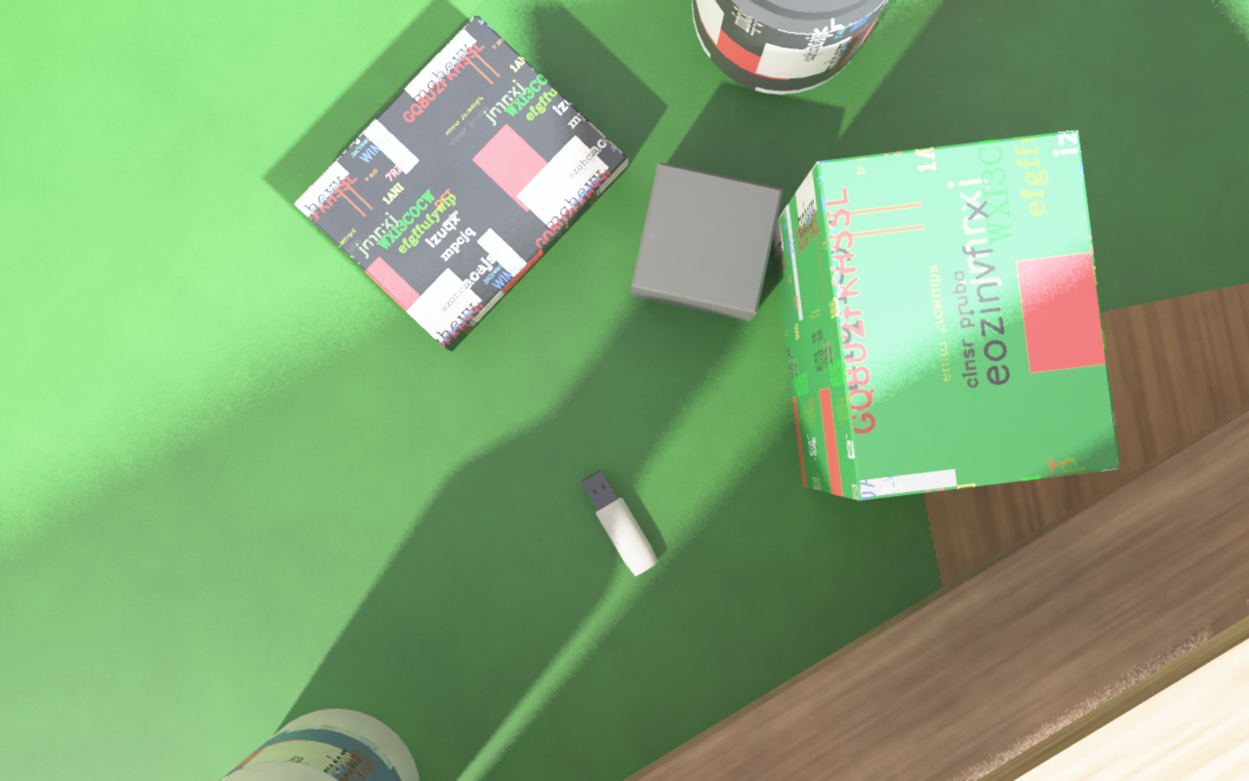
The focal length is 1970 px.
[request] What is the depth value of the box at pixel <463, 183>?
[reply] ~26.5 inches.
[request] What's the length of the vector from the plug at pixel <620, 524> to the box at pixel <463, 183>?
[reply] ~5.1 inches.
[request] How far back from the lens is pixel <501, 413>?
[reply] ~27.5 inches.
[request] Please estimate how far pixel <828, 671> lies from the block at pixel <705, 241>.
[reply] ~6.1 inches.
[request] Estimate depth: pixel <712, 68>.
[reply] ~27.6 inches.
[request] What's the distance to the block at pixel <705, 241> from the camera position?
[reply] ~25.8 inches.
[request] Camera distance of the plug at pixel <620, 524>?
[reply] ~27.0 inches.
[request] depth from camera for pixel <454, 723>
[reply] ~27.4 inches.
